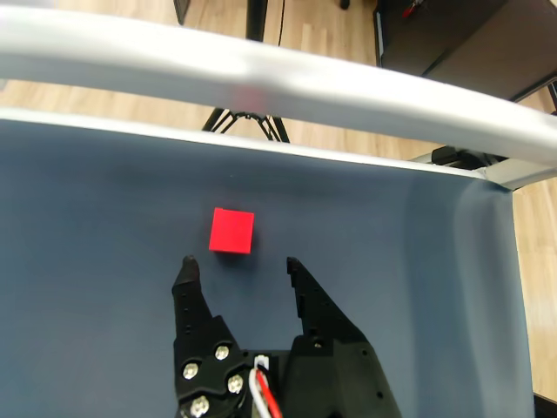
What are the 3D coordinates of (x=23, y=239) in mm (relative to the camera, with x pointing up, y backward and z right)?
(-24, -160, -190)

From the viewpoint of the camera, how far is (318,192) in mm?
210

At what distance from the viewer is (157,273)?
173mm

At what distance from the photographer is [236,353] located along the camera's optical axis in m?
0.077

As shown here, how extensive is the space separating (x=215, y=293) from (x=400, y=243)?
0.598 ft

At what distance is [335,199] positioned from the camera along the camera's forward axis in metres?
0.211

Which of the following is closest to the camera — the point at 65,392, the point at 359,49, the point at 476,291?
the point at 65,392

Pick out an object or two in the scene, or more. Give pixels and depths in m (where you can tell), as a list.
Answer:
- bench (409,287): 0.206 m
- small bright red cube (232,231)

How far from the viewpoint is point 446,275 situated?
21.5 centimetres

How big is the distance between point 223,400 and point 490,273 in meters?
0.292

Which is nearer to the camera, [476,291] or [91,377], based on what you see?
[91,377]

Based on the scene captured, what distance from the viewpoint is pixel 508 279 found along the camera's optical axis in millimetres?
227

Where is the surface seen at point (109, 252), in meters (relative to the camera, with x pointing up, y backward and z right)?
(-0.035, -0.169, -0.129)

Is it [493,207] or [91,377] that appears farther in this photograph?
[493,207]

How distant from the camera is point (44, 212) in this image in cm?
16.6

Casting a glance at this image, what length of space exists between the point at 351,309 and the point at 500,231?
0.201 meters

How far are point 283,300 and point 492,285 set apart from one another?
22.5 cm

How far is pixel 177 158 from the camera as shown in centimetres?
19.2
